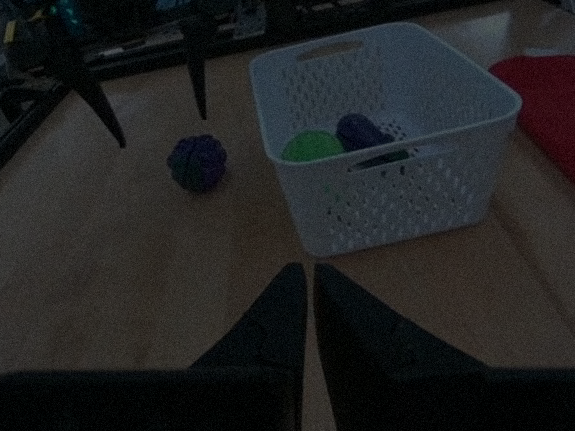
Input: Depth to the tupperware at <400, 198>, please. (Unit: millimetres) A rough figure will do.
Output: 255 mm.
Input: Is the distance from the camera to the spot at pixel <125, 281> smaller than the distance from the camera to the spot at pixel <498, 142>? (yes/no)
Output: No.
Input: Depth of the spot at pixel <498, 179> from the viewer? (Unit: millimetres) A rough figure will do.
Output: 316 mm.
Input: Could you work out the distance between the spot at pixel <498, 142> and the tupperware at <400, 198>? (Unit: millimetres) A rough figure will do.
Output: 61 mm.
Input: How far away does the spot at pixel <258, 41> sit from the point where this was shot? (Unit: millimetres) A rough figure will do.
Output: 622 mm.
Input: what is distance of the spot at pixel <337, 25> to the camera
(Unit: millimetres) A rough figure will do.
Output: 617 mm.
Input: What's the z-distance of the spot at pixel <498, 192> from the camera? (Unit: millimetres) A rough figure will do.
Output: 306 mm.
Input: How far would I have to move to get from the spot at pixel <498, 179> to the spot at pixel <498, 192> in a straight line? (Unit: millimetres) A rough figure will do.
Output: 16 mm.
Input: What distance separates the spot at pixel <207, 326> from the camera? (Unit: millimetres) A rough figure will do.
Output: 262 mm.
